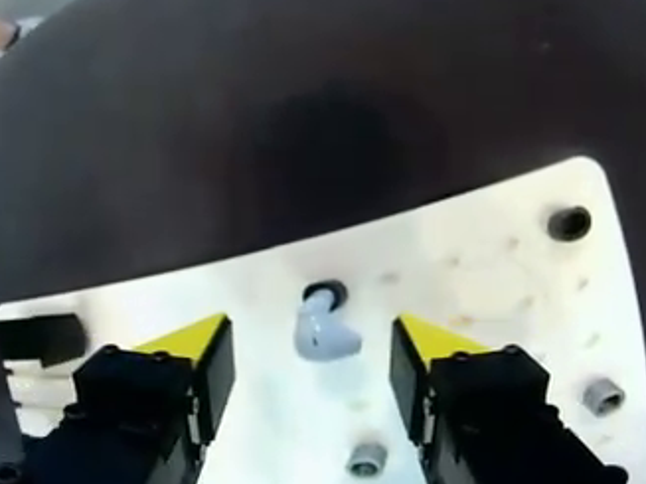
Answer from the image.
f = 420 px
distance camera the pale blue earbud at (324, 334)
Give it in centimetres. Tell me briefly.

The pale blue earbud at (324, 334) sits about 10.7 centimeters away.

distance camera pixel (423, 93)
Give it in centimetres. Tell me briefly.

Pixel (423, 93) sits about 13.8 centimeters away.

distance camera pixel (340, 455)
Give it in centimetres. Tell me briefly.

Pixel (340, 455) sits about 13.4 centimeters away.

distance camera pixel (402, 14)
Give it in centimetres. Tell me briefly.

Pixel (402, 14) sits about 14.1 centimeters away.

